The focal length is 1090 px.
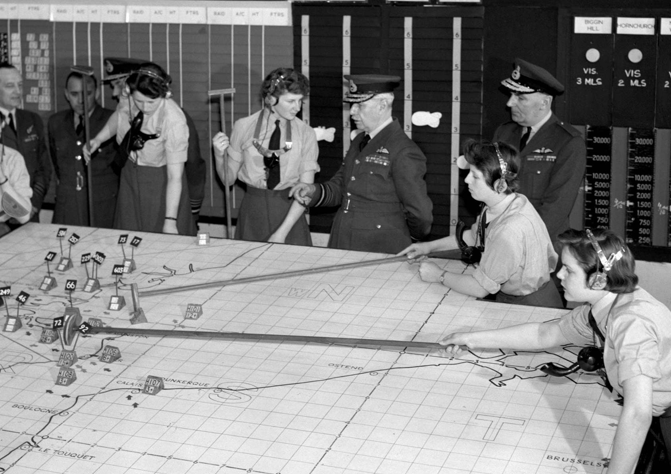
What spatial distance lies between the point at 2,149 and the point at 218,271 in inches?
50.9

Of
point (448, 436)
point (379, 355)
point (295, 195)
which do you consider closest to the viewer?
point (448, 436)

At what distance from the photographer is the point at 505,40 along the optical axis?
17.2 ft

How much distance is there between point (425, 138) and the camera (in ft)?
18.0

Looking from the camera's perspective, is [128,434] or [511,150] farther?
[511,150]

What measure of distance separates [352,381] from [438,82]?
8.18 feet

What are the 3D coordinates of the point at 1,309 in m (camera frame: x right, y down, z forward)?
(-1.19, 0.26, 3.89)

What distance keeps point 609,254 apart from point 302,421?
94 cm

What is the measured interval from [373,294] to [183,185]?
188 cm

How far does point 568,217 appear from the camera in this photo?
15.5 feet

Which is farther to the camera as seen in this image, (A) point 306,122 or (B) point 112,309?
(A) point 306,122

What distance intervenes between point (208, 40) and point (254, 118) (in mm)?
744

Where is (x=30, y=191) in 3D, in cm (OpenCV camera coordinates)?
(-141, -21, 502)

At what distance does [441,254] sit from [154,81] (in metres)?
1.70

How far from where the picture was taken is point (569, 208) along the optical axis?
4661mm

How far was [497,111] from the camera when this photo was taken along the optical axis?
535cm

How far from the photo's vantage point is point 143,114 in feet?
17.7

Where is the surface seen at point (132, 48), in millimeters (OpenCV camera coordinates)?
(-1119, -1038, 5981)

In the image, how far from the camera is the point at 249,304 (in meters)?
3.93

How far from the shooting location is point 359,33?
18.1 feet

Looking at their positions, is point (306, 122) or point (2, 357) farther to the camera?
point (306, 122)

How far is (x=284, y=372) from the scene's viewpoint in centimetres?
334

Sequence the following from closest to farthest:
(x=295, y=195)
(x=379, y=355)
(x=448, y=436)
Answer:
(x=448, y=436) < (x=379, y=355) < (x=295, y=195)
